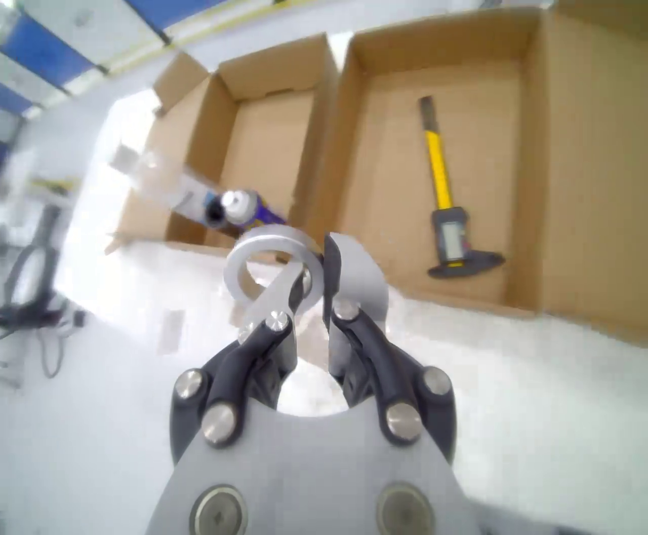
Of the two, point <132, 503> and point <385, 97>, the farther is point <132, 503>.
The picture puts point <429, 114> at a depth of 30.3 cm.
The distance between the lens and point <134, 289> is 49.0 cm.
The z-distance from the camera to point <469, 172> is 27.5 cm.
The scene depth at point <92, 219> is 62.6 cm.
